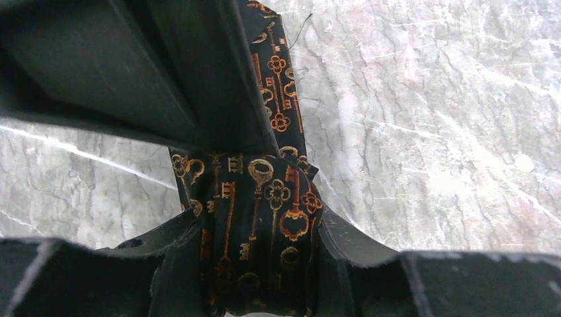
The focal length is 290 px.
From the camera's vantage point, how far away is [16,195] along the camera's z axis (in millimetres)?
157

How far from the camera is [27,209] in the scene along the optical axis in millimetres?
156

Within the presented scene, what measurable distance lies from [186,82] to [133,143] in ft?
0.328

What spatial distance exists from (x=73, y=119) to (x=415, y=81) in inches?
6.69

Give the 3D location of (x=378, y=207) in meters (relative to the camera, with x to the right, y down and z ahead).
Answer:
(0.054, 0.026, 0.156)

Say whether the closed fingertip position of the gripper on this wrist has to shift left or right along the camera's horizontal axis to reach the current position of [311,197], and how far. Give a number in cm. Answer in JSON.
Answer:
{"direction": "right", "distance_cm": 1.8}

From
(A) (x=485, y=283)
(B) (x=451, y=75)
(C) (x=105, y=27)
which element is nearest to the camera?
(A) (x=485, y=283)

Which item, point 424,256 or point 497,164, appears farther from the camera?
point 497,164

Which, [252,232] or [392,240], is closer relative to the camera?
[252,232]

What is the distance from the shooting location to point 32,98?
7.3cm

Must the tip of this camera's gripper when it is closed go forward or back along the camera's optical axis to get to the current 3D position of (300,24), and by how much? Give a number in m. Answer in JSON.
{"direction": "forward", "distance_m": 0.028}

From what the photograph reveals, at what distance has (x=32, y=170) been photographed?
0.525ft

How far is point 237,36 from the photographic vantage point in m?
0.074

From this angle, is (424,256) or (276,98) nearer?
(424,256)

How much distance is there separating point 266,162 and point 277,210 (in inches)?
0.70

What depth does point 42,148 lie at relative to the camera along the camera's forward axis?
0.162 m

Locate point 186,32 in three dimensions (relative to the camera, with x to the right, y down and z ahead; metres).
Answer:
(-0.024, -0.033, 0.073)

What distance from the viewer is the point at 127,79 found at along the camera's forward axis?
0.077 metres

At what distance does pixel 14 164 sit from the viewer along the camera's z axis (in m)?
0.161

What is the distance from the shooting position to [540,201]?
0.157 m

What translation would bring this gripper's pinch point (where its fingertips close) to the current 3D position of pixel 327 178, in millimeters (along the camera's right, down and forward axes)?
(33, -7, 10)

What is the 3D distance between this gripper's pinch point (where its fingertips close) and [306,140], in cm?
3.8

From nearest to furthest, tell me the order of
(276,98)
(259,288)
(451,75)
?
1. (259,288)
2. (276,98)
3. (451,75)

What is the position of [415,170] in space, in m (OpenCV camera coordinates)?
(0.076, 0.006, 0.160)

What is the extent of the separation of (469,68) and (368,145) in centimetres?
8.1

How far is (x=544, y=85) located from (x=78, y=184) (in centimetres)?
27.8
